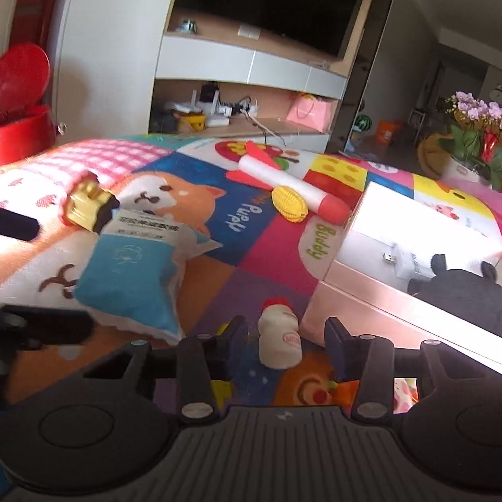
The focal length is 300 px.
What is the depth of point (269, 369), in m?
0.177
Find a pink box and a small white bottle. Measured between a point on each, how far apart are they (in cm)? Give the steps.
Pink box: pixel (420, 315), depth ≈ 16.0 cm
Small white bottle: pixel (281, 341), depth ≈ 17.2 cm
Difference across the image ≈ 8.4 cm
Depth difference = 17.2 - 16.0 = 1.2 cm
Straight-line distance = √(difference across the image² + depth difference²) = √(8.4² + 1.2²) = 8.5 cm
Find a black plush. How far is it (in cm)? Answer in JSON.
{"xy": [464, 291], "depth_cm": 19.5}
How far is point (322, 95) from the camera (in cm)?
205.8
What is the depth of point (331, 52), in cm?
193.9
